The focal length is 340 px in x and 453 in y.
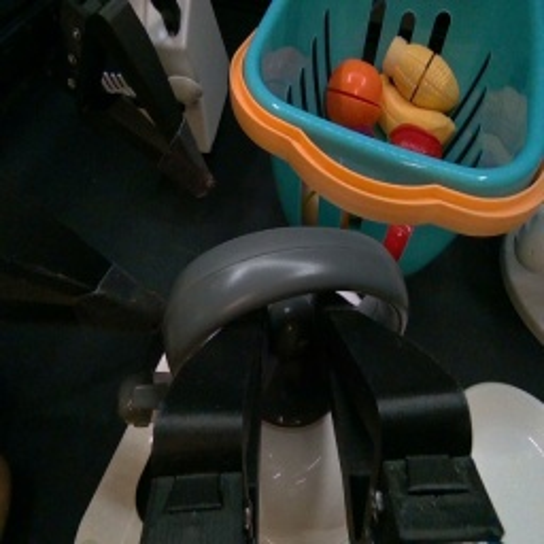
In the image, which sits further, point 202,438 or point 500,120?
point 500,120

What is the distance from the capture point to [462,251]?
302mm

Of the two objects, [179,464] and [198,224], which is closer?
[179,464]

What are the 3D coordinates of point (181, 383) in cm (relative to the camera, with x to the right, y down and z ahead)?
(-2.3, 2.1, 8.2)

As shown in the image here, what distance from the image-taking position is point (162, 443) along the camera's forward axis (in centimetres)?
7.0

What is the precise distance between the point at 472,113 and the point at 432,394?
0.279 meters

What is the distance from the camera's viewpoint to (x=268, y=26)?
229 millimetres

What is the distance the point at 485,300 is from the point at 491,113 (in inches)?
4.44

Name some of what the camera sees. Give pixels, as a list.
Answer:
- grey arched handle (287, 273)

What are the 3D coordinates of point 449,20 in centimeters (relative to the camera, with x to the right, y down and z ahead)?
(16.5, -17.7, 31.1)

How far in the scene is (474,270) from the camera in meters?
0.292

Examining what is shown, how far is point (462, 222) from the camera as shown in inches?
6.60

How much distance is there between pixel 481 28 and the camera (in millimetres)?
295

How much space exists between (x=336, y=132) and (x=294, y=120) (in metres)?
0.024

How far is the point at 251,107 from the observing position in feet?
0.640

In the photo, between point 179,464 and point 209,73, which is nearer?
point 179,464

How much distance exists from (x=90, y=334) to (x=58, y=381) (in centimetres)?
3.4

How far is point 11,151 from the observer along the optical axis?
0.380 m
